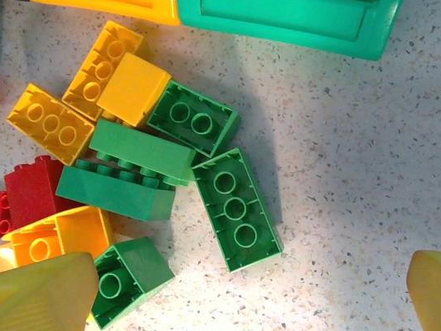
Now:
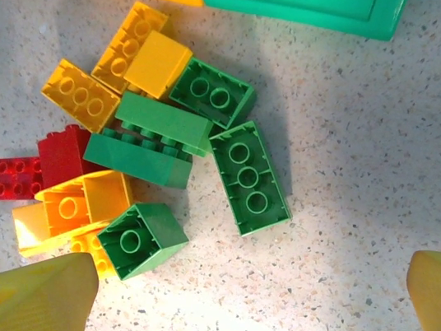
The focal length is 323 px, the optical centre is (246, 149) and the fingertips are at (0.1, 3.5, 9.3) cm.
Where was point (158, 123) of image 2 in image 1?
[136, 154]
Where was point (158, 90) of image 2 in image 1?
[135, 118]
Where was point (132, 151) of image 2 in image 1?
[109, 185]
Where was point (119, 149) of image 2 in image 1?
[95, 183]
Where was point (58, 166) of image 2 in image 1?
[28, 203]
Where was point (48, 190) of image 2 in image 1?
[16, 231]
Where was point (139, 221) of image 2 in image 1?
[119, 263]
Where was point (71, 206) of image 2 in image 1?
[43, 248]
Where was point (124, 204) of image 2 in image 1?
[103, 242]
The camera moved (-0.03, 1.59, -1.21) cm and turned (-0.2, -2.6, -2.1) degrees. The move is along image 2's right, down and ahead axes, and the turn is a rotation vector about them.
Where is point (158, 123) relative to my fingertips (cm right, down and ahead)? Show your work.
Match in image 1: (136, 154)
Lens distortion: small
Without the rotation = (136, 154) rotated by (0.2, 2.6, 2.1) degrees = (152, 149)
Parallax in y = 149 - 123 = 26 px
Pixels from centre = 149 - 149 = 0 px
Depth = (focal length * move down - pixels from centre * move ahead) / parallax = (323 * 1.59 - 0 * (-1.21)) / 26 = (513.57 - 0) / 26 = 513.57 / 26 = 19.8 cm
Right of the camera = (x - centre x) * depth / focal length = (158 - 246) * 19.8 / 323 = -5.4 cm
Down from the camera = (y - centre y) * depth / focal length = (123 - 149) * 19.8 / 323 = -1.6 cm
From the fingertips = (right, down, depth) - fingertips = (-5.4, -1.6, 19.8) - (0.1, 3.5, 9.3) = (-5.5, -5.1, 10.5) cm
Would the fingertips close on that exact spot? no
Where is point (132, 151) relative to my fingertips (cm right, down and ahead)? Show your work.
Match in image 1: (109, 185)
Lens distortion: small
Without the rotation = (109, 185) rotated by (0.2, 2.6, 2.1) degrees = (125, 179)
Parallax in y = 179 - 151 = 28 px
Pixels from centre = 179 - 149 = 30 px
Depth = (focal length * move down - pixels from centre * move ahead) / parallax = (323 * 1.59 - 30 * (-1.21)) / 28 = (513.57 - (-36.3)) / 28 = 549.87 / 28 = 19.6 cm
Right of the camera = (x - centre x) * depth / focal length = (132 - 246) * 19.6 / 323 = -6.9 cm
Down from the camera = (y - centre y) * depth / focal length = (151 - 149) * 19.6 / 323 = 0.1 cm
From the fingertips = (right, down, depth) - fingertips = (-6.9, 0.1, 19.6) - (0.1, 3.5, 9.3) = (-7.0, -3.4, 10.3) cm
Would the fingertips close on that exact spot? no
